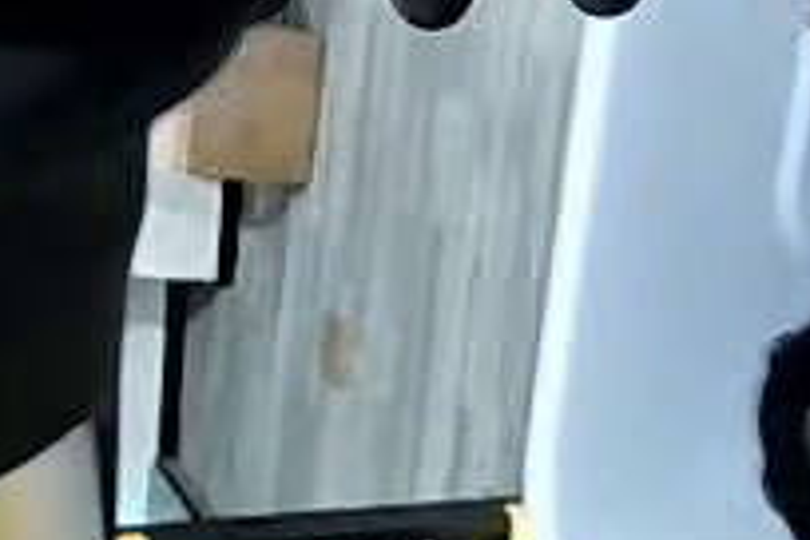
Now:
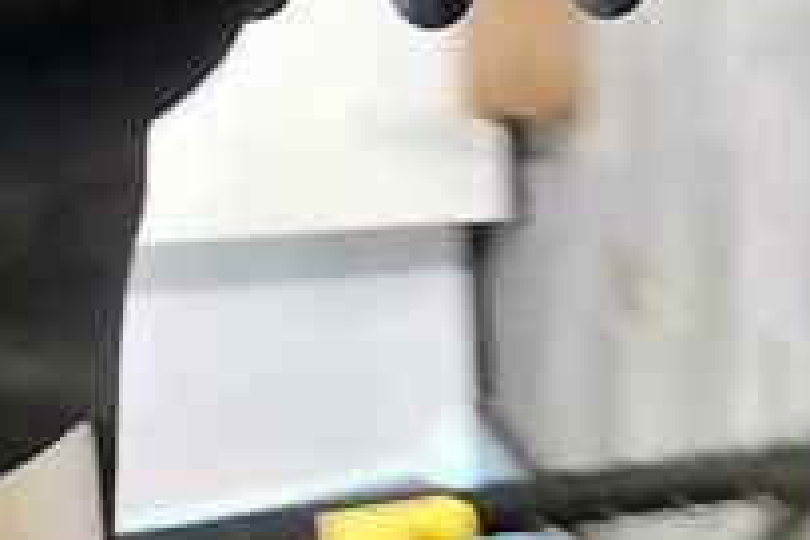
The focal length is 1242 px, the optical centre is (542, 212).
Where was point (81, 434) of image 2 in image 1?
on the gripper
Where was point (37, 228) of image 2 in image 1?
on the gripper
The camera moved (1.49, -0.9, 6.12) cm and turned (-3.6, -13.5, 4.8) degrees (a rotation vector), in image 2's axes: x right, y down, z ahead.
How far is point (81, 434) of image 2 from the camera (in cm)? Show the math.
Match in image 1: it moves with the camera, so can't triangulate
Depth by eye ~ 7.1 cm
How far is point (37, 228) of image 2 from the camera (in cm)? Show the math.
Match in image 1: it moves with the camera, so can't triangulate
Depth by eye ~ 6.1 cm
